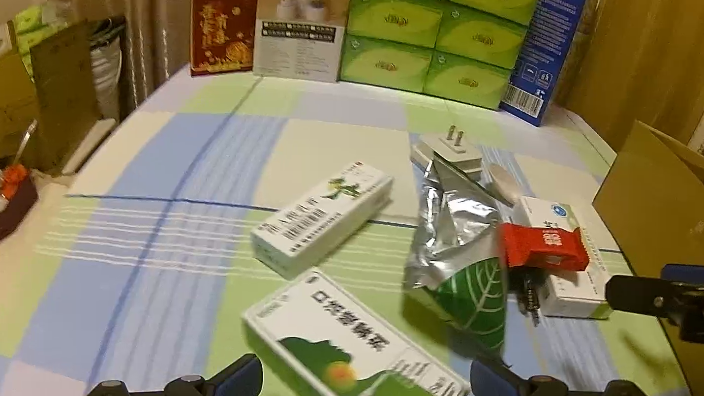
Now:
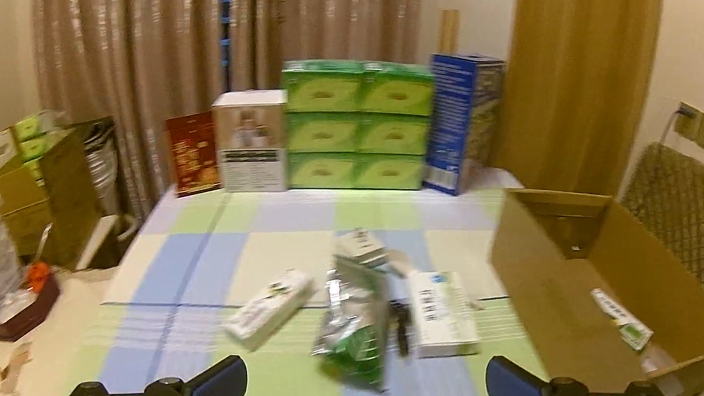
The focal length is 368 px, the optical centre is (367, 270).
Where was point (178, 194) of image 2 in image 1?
[193, 72]
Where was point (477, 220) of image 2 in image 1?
[568, 156]
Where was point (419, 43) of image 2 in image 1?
out of view
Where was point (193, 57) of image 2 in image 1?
out of view
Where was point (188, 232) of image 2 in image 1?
[203, 112]
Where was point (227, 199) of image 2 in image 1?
[258, 82]
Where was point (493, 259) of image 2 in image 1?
[596, 205]
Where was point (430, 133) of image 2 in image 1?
[523, 47]
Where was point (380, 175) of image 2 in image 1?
[456, 82]
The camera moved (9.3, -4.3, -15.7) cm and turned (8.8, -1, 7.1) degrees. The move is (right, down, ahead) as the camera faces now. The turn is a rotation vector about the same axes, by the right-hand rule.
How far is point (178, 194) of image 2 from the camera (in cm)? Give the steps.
Same point in image 1: (193, 72)
Lens distortion: too large to triangulate
Depth ≈ 66.3 cm
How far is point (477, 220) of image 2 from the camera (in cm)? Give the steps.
Same point in image 1: (568, 156)
Lens distortion: too large to triangulate
Depth ≈ 67.0 cm
